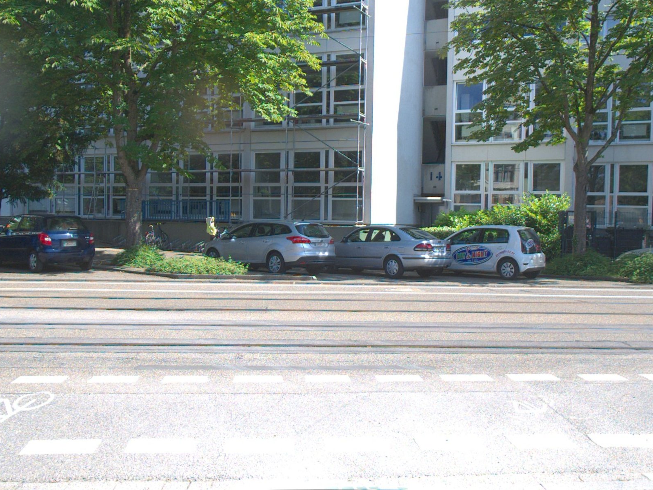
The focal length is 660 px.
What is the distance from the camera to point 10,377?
6.62 metres

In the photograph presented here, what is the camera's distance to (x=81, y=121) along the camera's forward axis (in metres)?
22.3

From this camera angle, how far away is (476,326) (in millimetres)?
9858

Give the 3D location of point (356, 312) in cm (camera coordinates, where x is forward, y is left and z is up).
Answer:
(1115, -52, -108)

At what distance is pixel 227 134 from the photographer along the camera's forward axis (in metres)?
28.6

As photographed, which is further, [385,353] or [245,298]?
[245,298]

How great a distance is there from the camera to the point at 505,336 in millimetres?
9062

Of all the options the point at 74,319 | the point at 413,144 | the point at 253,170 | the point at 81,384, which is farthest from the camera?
the point at 413,144

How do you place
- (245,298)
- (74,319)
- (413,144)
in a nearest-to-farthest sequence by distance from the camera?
(74,319), (245,298), (413,144)

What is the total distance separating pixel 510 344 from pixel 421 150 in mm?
25741

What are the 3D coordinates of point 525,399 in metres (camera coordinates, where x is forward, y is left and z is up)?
(6.00, -1.81, -1.33)

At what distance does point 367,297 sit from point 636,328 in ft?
16.8

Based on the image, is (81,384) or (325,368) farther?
(325,368)

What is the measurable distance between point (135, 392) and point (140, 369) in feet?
2.61

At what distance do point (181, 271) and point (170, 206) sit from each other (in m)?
11.9

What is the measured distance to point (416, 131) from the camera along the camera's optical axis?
3253 centimetres

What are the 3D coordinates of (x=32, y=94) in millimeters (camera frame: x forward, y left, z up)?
(19300, 8675, 4227)

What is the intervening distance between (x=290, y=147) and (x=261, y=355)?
20.5 m

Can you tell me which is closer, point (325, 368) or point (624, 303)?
point (325, 368)

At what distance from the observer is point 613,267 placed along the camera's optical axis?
19.3 metres

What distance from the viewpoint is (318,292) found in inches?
561

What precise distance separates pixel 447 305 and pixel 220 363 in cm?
602

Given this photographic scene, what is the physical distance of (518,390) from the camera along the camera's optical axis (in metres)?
6.31
